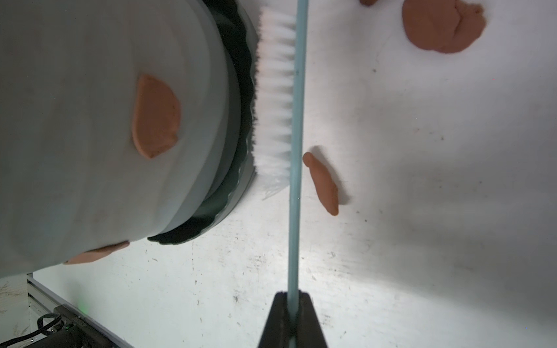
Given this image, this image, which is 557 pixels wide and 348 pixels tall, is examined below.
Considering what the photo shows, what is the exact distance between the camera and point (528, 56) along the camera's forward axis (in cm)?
9.7

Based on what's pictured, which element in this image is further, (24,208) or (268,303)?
(268,303)

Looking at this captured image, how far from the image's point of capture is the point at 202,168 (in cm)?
14.8

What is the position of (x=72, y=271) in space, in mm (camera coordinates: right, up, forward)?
(-336, -149, 368)

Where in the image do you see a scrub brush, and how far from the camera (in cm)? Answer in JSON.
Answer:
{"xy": [294, 119], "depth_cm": 8.5}

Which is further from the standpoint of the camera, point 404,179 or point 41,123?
point 404,179

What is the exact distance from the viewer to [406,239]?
12.3 cm

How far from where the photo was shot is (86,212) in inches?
4.03

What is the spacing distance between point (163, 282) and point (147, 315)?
0.06 m

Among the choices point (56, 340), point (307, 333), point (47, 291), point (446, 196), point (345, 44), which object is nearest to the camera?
point (307, 333)

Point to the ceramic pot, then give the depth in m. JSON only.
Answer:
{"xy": [73, 119], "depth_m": 0.088}

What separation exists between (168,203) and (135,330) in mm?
239

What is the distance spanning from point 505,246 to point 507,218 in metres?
0.01

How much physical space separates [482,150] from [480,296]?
0.226ft

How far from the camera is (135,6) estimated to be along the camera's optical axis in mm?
104

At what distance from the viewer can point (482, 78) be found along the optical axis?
0.345 feet

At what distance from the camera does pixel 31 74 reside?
0.08 m

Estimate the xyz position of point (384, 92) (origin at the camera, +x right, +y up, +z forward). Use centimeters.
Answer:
(6.2, 4.4, 12.8)

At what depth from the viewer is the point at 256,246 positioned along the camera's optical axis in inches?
6.95

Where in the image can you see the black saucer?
[245,95]

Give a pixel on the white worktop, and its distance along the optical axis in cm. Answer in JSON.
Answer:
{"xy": [448, 220], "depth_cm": 11.3}
